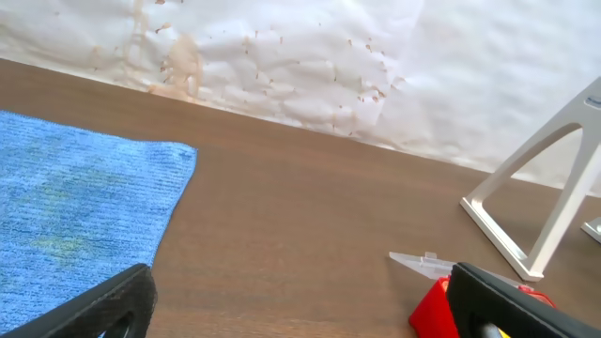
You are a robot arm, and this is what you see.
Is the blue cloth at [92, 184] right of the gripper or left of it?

Left.

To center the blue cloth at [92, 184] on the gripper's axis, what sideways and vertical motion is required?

23.1 cm left and 8.5 cm down.

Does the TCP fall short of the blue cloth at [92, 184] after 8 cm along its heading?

Yep.

